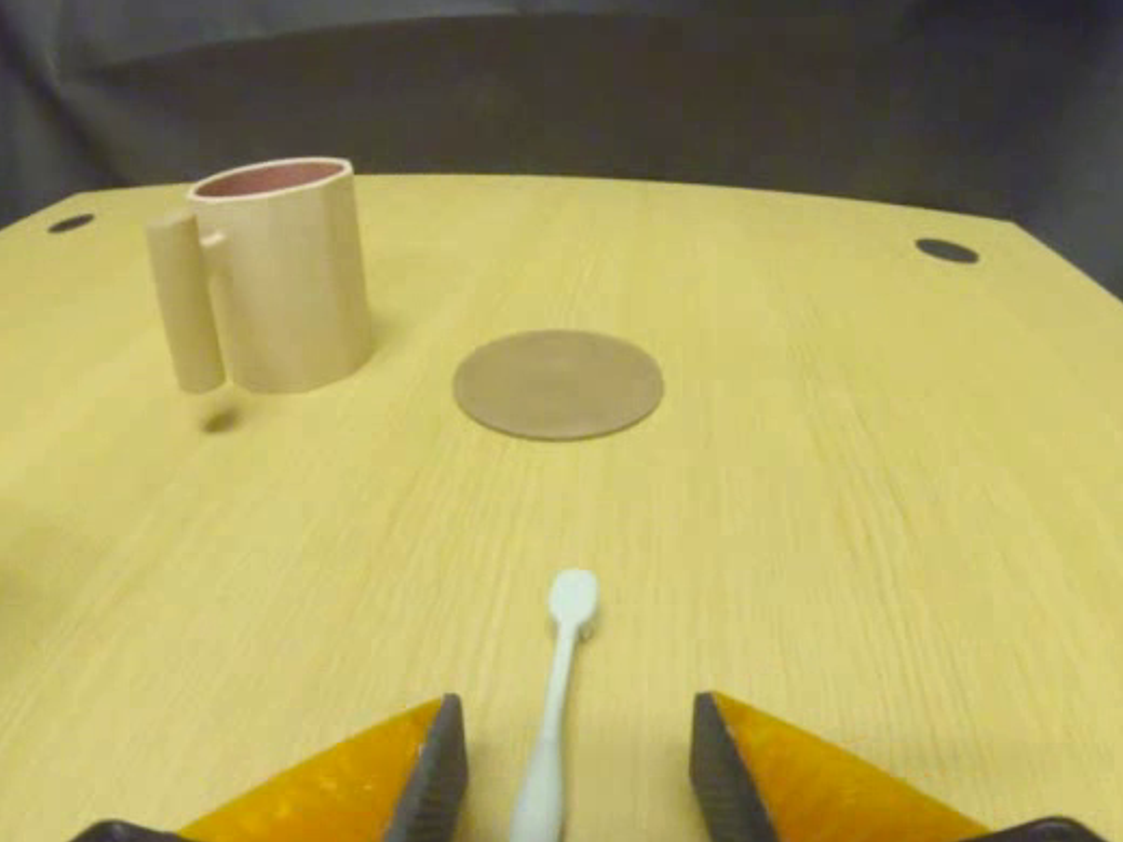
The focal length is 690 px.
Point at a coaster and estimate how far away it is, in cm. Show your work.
Position in the image: (545, 383)
Edge pixels: (454, 385), (661, 385)
Size in the image = 661 - 454 = 207 px
Actual size ≈ 9.6 cm
Depth = focal length * actual size / size in the image = 690 * 9.6 / 207 = 32.0 cm
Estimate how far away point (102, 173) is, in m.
0.717
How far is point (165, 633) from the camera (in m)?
0.176
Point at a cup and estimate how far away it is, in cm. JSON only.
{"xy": [258, 264], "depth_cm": 26.8}
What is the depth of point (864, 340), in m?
0.369
